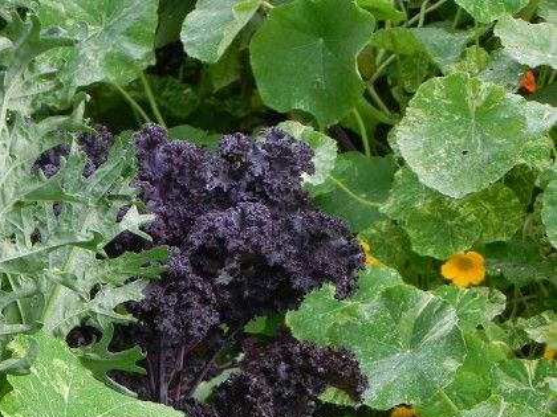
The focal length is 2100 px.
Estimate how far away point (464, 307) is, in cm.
206.5
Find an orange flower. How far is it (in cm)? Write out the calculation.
Position in the image: (464, 269)
Edge pixels: (440, 270), (486, 268)
Span in the image = √((486 - 440)² + (270 - 268)²) = 46 px
True span ≈ 4.9 cm
Depth = focal length × true span / span in the image = 2100 × 4.9 / 46 = 223.7 cm
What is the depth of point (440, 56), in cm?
233.6
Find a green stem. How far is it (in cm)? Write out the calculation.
Position in the image: (151, 99)
Edge pixels: (141, 72), (163, 126)
Span in the image = √((163 - 141)² + (126 - 72)²) = 58 px
True span ≈ 7.0 cm
Depth = focal length × true span / span in the image = 2100 × 7.0 / 58 = 253.4 cm
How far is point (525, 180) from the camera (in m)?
2.31
